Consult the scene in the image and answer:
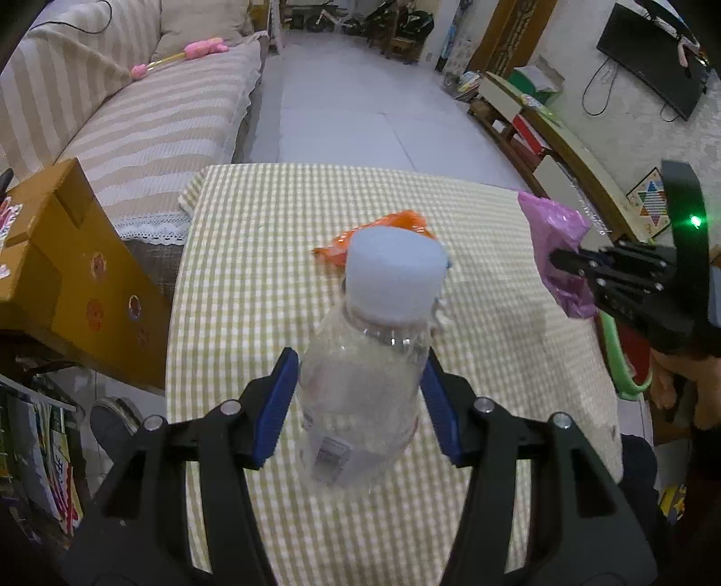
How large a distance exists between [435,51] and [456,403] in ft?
11.071

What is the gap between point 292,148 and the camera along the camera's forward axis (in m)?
1.045

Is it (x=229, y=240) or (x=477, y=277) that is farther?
(x=477, y=277)

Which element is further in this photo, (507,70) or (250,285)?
(507,70)

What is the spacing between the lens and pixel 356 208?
12.27 inches

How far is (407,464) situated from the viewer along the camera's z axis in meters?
0.187

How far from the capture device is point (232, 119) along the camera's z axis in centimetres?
51.6

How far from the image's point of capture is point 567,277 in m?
0.200

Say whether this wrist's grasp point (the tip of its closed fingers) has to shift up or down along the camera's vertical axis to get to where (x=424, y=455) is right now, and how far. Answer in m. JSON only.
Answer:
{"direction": "down", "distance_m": 0.107}

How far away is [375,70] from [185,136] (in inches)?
84.65

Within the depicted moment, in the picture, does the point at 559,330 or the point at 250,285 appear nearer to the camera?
the point at 250,285

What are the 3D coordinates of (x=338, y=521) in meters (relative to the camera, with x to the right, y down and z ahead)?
(-0.016, 0.181, 0.153)

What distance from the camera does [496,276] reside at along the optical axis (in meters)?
0.306

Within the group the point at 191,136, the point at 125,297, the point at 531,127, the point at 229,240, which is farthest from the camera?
the point at 531,127

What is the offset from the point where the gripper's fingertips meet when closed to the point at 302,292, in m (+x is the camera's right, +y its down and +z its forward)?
(-0.050, -0.027, 0.114)

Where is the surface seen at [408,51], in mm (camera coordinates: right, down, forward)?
(529, -2458, 2130)

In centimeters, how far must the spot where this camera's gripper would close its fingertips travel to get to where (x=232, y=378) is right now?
12.5

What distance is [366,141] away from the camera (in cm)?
117.3

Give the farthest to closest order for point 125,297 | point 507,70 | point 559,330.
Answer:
point 507,70, point 559,330, point 125,297

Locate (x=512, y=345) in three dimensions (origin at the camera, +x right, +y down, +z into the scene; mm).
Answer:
(166, 66, 262)

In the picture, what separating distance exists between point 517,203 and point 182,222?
522 mm

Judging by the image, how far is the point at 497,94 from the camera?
136.2 cm

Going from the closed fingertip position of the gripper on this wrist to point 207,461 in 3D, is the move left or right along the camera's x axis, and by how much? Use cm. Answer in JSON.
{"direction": "left", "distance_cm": 3.7}

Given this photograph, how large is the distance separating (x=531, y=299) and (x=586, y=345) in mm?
125

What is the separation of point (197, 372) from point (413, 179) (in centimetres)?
34.6

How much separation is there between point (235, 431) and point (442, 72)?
340.0 cm

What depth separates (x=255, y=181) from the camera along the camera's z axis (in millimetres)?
305
